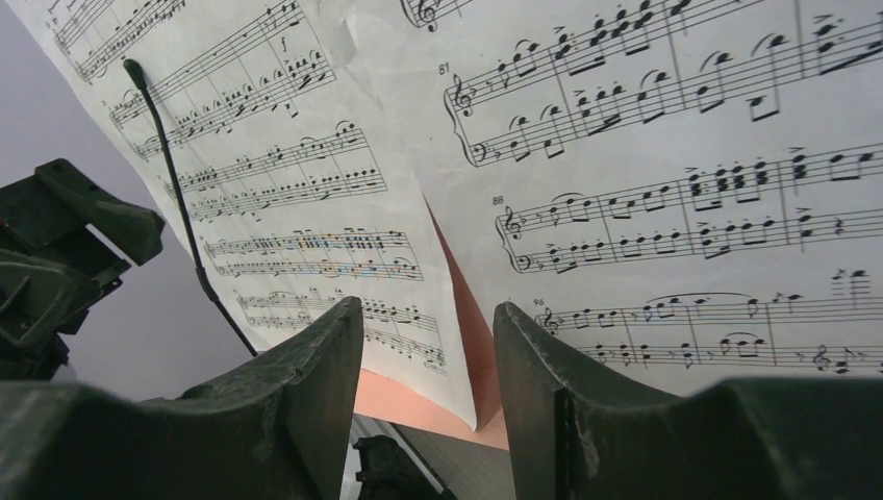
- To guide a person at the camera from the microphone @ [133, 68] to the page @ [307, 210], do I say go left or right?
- right
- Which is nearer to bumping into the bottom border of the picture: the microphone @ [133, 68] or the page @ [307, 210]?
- the page
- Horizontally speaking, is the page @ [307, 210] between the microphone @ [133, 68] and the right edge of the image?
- yes
